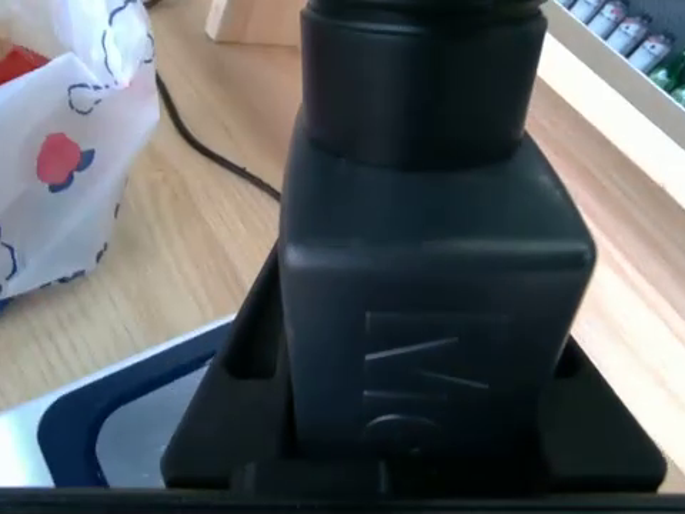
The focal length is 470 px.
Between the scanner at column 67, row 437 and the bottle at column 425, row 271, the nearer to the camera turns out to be the bottle.
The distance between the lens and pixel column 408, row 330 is 6.0cm.
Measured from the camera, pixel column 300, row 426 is 7.3cm away.
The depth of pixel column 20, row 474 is 13.6cm.
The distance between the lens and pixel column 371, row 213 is 5.9cm.
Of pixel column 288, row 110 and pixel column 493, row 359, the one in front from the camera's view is pixel column 493, row 359.
